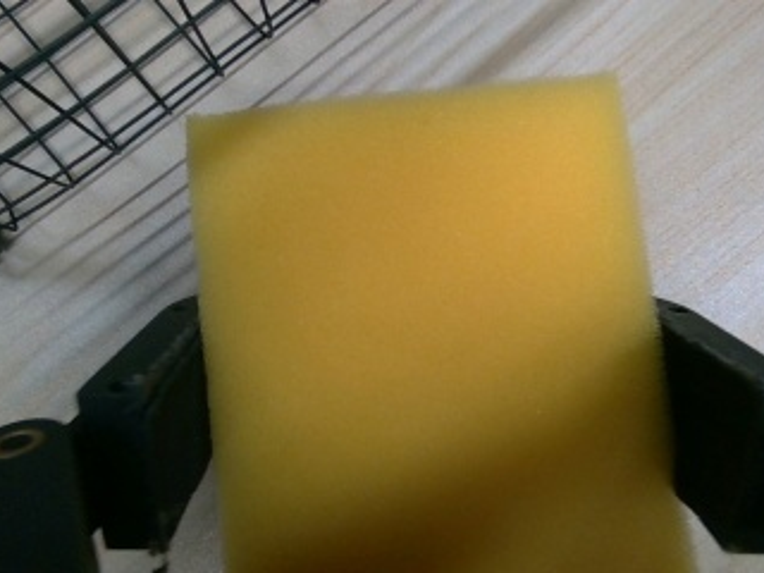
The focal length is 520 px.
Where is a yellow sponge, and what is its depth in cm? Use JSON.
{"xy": [428, 323], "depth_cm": 7.4}
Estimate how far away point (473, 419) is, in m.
0.073
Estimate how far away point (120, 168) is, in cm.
11.0
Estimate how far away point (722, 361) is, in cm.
6.9
